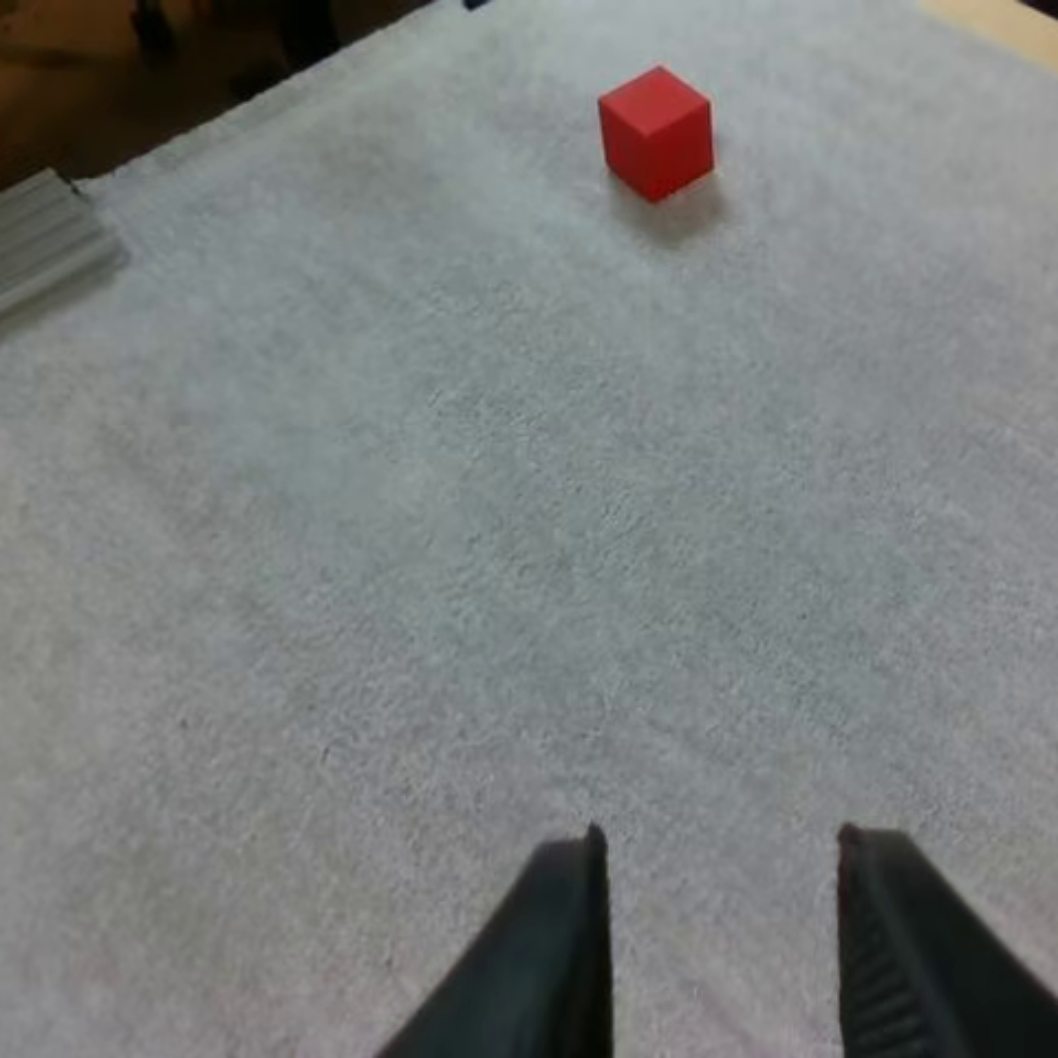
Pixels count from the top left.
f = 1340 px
Could you tell me whether the red cube would fit into a gap 30 mm wide? True or false?
False.
Let me check the distance from the red cube @ [657, 133] to the ribbed metal rail @ [7, 252]. Roughly is fine. Use a full sentence.
Measured point to point, the red cube and the ribbed metal rail are 319 mm apart.
i need the depth for the ribbed metal rail
Roughly is fine. Use a full sentence.
The distance from the camera to the ribbed metal rail is 653 mm.
